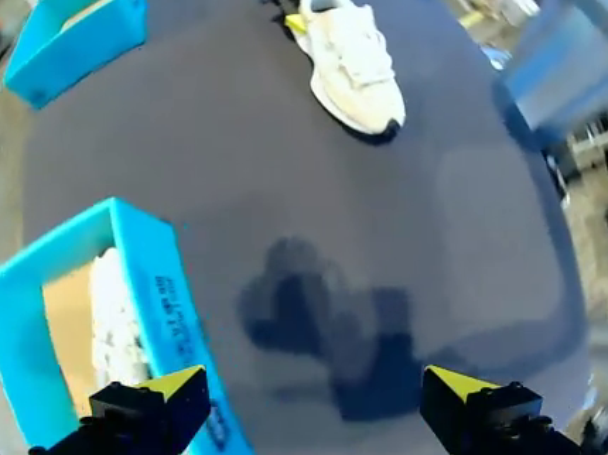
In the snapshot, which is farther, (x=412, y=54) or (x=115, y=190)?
(x=412, y=54)

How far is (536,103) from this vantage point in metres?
0.630

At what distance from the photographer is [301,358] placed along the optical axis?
0.355m

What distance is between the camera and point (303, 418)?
0.338m

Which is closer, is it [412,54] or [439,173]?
[439,173]

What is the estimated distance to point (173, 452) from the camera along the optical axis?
0.222ft

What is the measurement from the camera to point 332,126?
0.416 meters

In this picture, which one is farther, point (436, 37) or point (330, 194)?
point (436, 37)

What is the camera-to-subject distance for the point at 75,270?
366 millimetres

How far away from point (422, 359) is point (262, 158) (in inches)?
13.91

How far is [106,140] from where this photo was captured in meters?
0.413

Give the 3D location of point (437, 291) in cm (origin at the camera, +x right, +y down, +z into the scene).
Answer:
(18.3, 8.5, 37.3)

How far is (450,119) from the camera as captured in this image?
0.425 m

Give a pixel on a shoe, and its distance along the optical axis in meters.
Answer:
(115, 315), 0.283 meters

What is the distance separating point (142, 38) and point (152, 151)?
0.285 metres

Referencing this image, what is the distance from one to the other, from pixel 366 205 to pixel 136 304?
0.987 ft

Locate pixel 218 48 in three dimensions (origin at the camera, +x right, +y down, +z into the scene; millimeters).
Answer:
(-153, -320, 447)

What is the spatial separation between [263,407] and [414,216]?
0.331m
